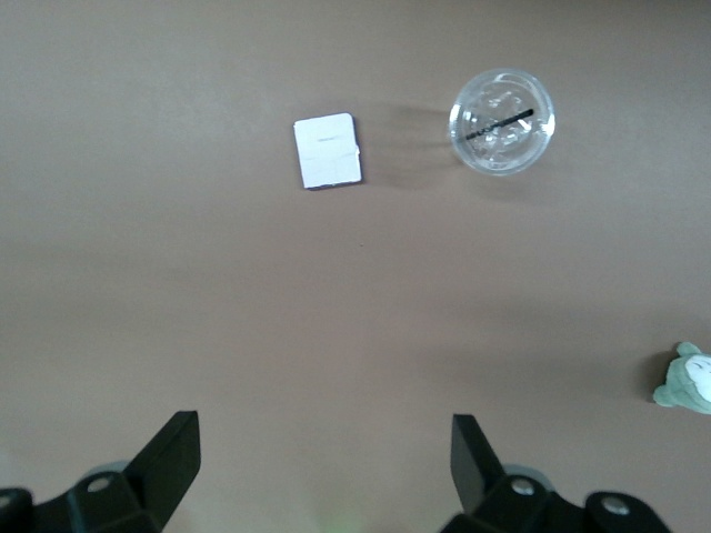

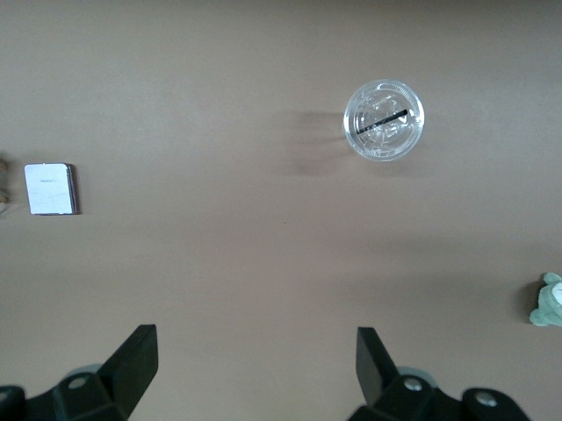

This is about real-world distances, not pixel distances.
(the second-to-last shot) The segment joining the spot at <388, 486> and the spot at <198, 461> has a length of 569mm.
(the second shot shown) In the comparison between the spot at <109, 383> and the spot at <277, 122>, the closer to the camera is the spot at <109, 383>.
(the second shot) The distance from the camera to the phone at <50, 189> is 563mm.
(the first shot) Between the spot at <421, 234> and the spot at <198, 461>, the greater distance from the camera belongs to the spot at <421, 234>.
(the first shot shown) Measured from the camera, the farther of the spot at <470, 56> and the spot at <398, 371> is the spot at <398, 371>.
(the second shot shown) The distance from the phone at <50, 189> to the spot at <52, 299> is 206mm.
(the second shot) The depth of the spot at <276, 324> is 609mm.
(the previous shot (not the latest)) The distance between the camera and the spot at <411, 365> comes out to 610mm.
